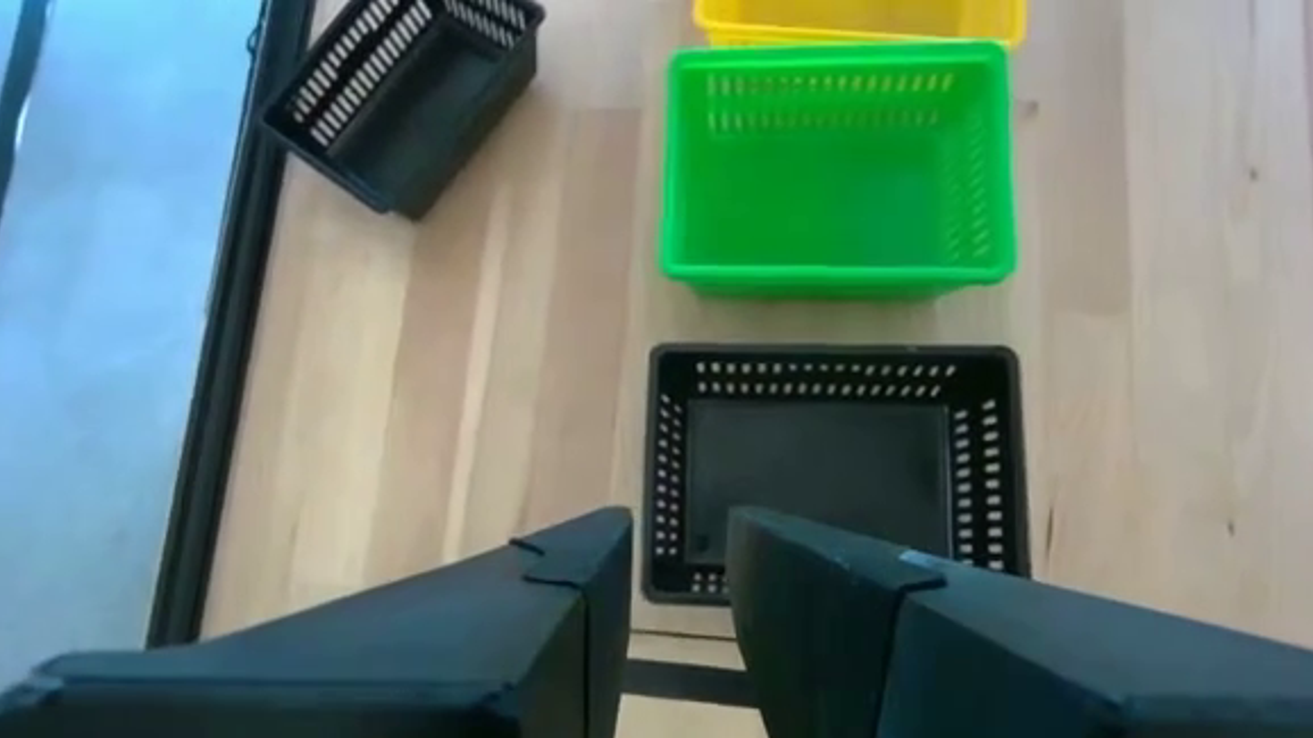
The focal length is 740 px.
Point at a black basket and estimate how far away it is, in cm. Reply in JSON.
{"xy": [859, 439], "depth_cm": 38.8}
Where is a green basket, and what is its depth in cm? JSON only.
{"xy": [839, 144], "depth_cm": 42.7}
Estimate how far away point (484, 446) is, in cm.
45.1
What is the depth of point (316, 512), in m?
0.45
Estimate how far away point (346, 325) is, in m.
0.47
